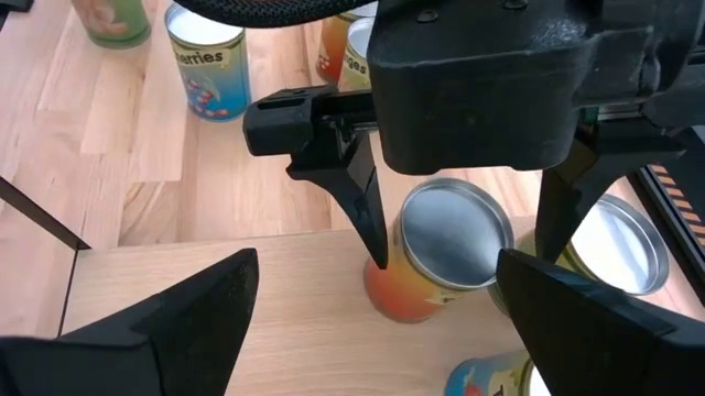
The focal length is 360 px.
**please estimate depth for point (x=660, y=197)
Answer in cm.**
42.2 cm

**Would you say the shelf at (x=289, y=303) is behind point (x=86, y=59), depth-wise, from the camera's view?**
no

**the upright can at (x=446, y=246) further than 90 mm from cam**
yes

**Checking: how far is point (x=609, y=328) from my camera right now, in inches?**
2.6 in

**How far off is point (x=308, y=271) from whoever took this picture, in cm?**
27.5 cm

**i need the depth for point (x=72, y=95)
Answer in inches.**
14.4 in

